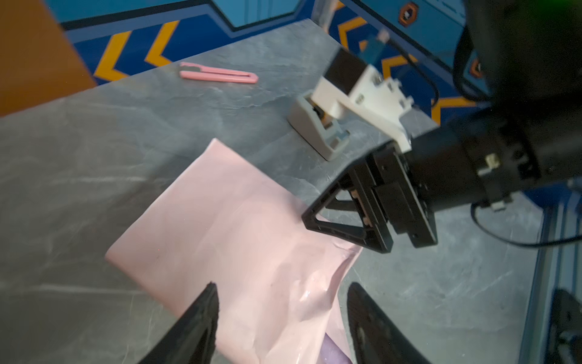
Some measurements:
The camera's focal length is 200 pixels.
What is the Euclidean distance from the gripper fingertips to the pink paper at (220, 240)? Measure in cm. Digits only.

11.6

